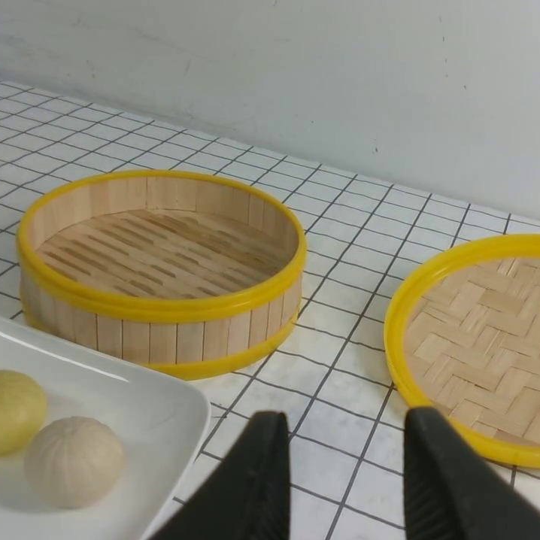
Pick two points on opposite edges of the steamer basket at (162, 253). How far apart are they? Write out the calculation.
Physical size ≈ 21.0 cm
Opposite edges: (17, 247), (300, 294)
Apparent size = √((300 − 17)² + (294 − 247)²) = 287 px
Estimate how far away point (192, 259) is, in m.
0.588
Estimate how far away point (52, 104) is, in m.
0.946
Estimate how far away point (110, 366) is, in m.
0.467
